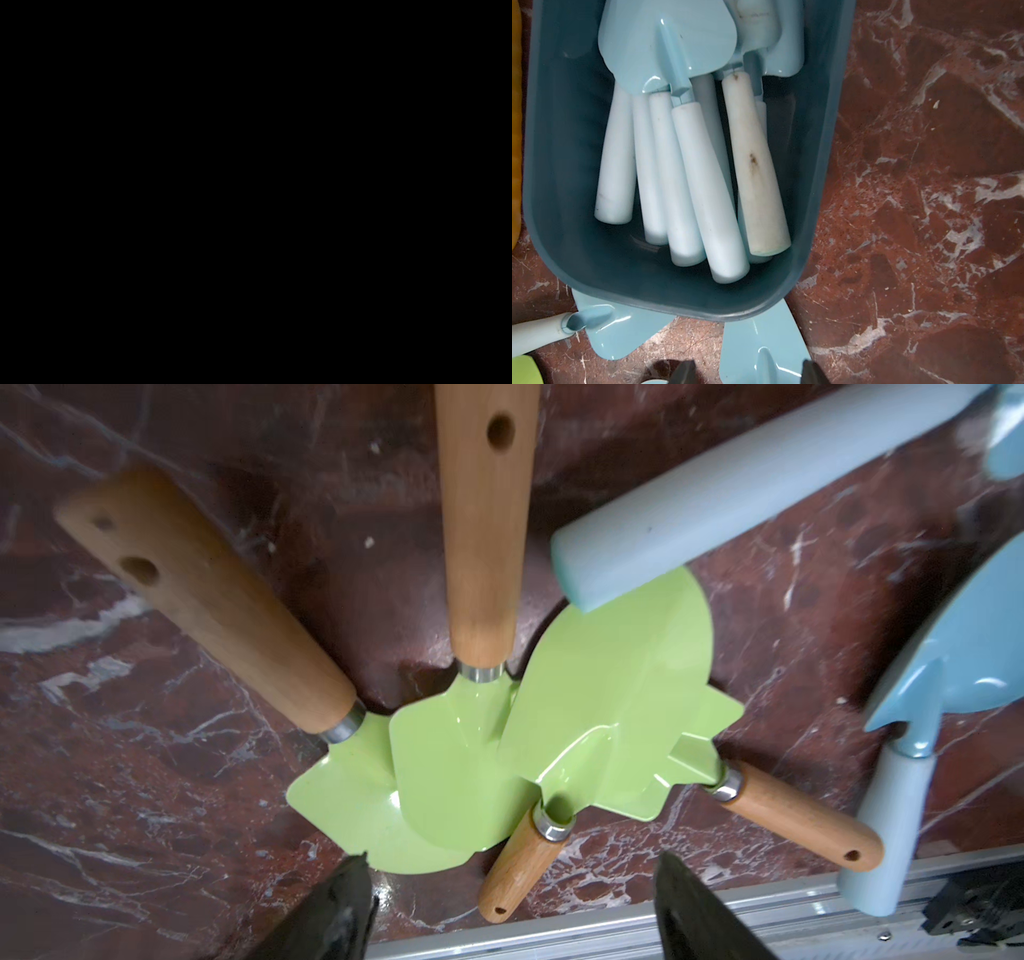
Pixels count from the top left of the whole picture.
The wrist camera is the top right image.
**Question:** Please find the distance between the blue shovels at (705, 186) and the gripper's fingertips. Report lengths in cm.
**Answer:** Estimated at 9.7 cm.

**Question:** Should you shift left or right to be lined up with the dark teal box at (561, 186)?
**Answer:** Left, as far as I can tell.

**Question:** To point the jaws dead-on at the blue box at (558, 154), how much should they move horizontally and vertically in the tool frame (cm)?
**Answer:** Move the gripper 11.9 cm left and 4.8 cm up.

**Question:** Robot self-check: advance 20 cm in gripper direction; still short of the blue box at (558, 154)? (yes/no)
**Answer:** no

